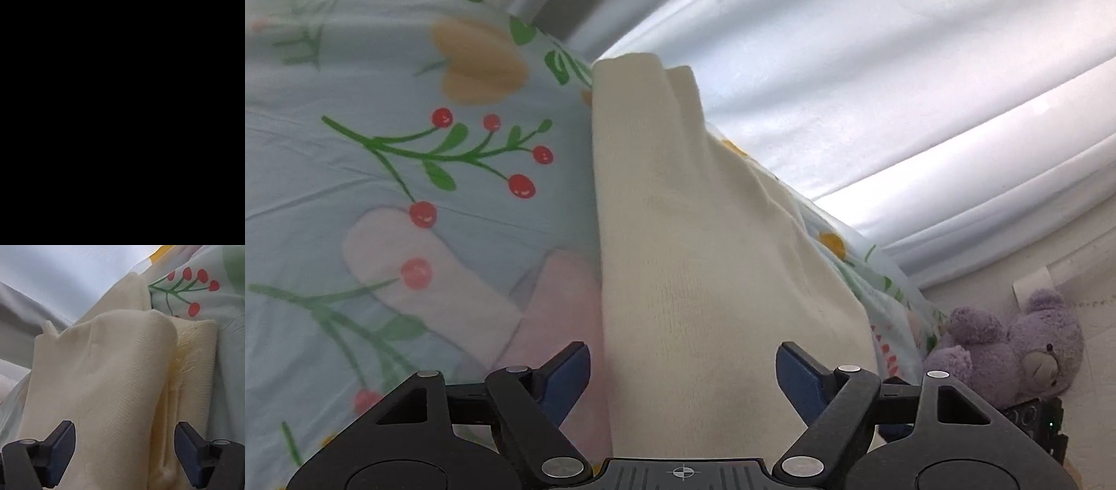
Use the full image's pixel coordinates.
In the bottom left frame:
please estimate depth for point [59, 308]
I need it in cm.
43.8
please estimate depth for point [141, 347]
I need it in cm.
18.6
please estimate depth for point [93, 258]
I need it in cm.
37.7
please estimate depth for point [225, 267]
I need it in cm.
20.4
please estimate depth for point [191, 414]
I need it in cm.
17.6
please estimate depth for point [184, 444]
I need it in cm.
11.2
